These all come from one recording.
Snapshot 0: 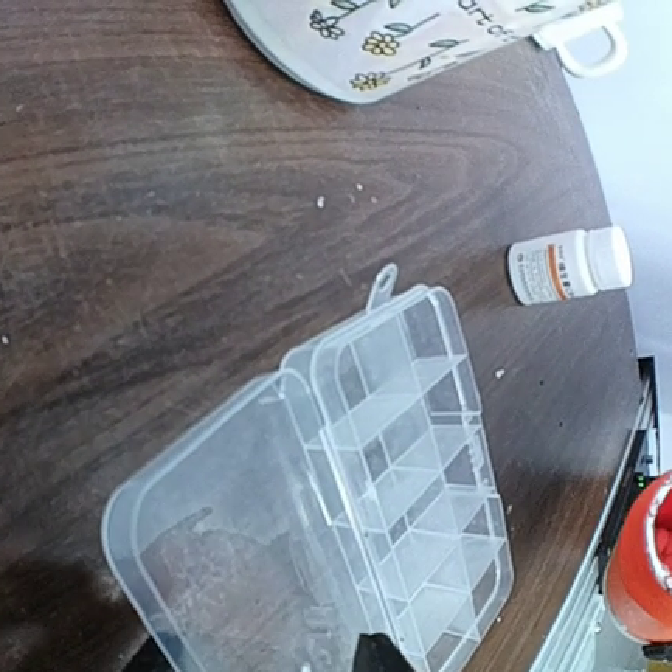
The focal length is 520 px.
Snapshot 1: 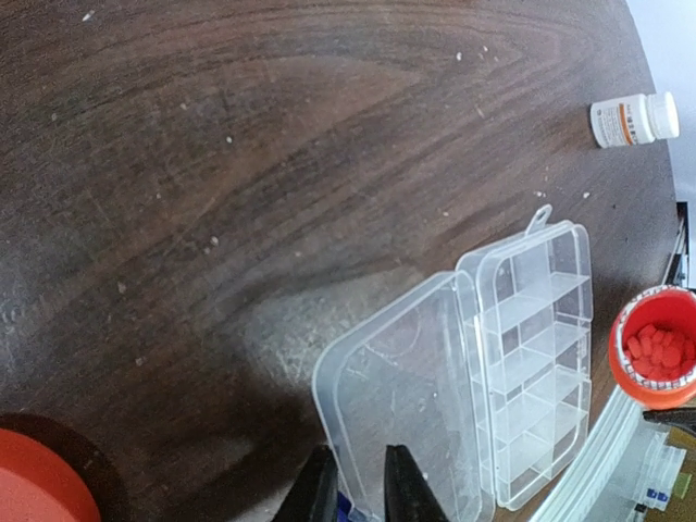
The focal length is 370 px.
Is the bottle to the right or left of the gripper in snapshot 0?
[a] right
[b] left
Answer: [a] right
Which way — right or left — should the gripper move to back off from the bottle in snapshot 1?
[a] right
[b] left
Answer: [b] left
